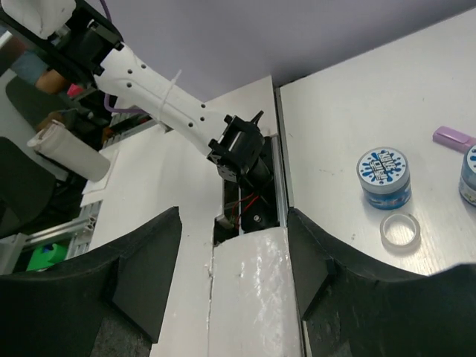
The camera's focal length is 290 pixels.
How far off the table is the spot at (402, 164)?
About 7 centimetres.
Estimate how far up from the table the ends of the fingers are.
About 31 centimetres.
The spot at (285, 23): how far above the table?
About 11 centimetres.
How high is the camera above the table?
About 43 centimetres.
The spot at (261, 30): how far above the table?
About 12 centimetres.
